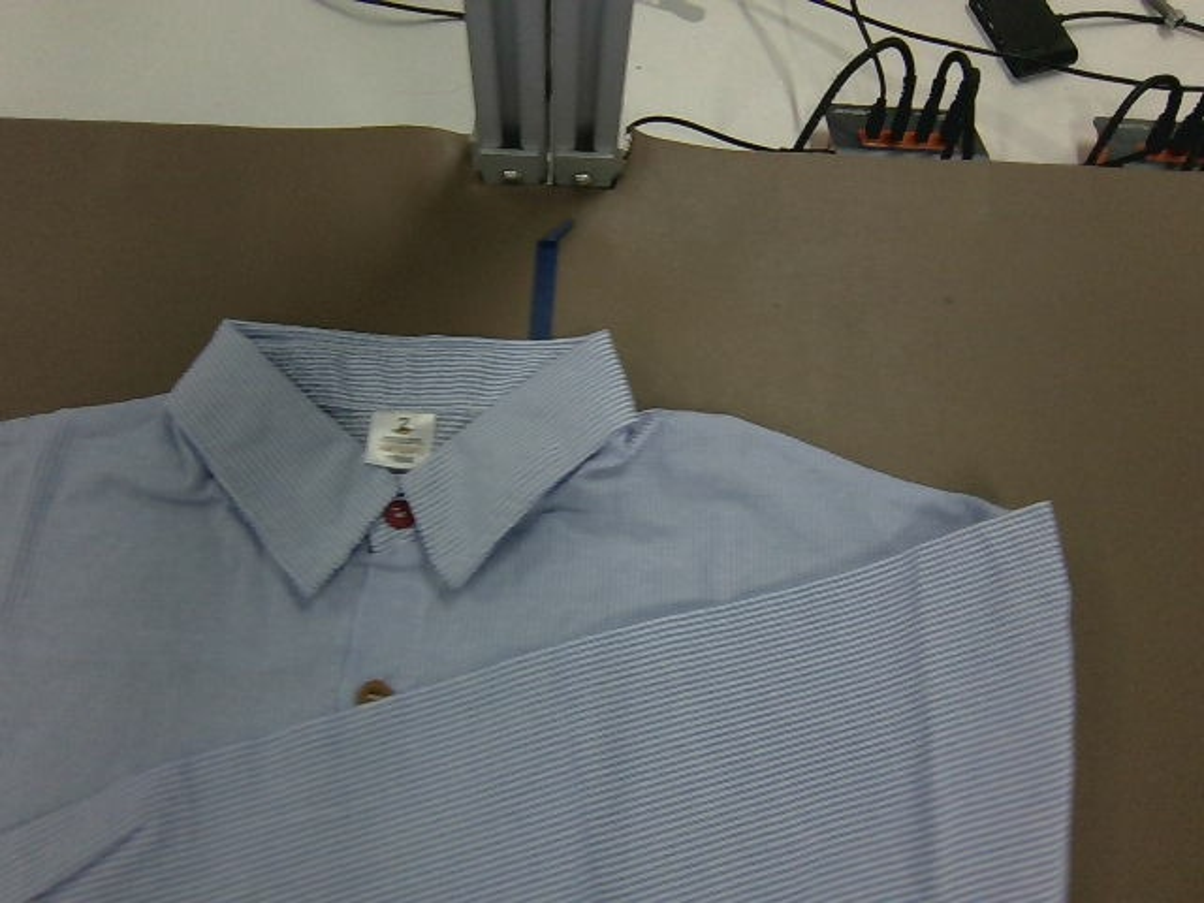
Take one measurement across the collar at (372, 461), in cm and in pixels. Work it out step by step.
Real size: about 14.9 cm
Edges: (202, 456), (574, 468)
Size in pixels = sqrt((574 - 202)^2 + (468 - 456)^2) = 372 px
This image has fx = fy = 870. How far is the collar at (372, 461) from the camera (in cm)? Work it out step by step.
Distance = focal length * real size / size in pixels = 870 * 14.9 / 372 = 34.8 cm
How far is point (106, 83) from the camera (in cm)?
54.8
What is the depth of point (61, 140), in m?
0.40
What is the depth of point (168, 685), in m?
0.32
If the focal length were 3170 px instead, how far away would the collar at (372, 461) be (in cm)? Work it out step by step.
Distance = focal length * real size / size in pixels = 3170 * 14.9 / 372 = 127.0 cm
